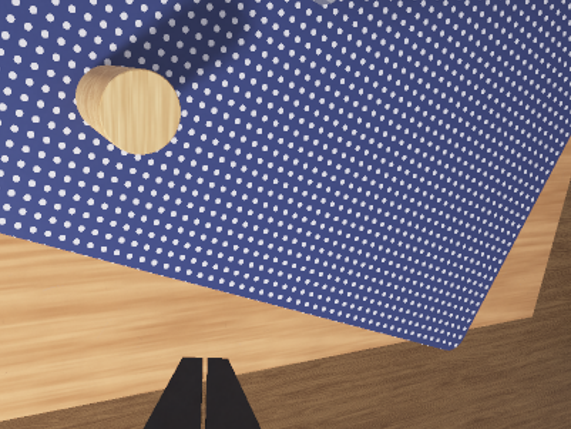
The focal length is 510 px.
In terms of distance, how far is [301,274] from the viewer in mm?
416

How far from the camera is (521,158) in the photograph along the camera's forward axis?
0.500 metres

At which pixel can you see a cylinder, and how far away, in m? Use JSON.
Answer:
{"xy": [130, 107], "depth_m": 0.236}

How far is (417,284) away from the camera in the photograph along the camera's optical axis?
0.483 m

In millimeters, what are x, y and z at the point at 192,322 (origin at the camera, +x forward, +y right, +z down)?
(380, -70, 82)

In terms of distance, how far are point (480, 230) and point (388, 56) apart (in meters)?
0.197

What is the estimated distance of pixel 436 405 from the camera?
207.5 cm

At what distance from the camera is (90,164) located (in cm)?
31.2

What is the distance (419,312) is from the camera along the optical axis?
49.5 centimetres

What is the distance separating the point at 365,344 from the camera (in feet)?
1.555

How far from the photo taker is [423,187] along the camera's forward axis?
45.2cm

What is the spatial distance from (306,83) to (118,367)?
244 millimetres

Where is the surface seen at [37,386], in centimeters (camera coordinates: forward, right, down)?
(33.3, -17.2, 12.0)
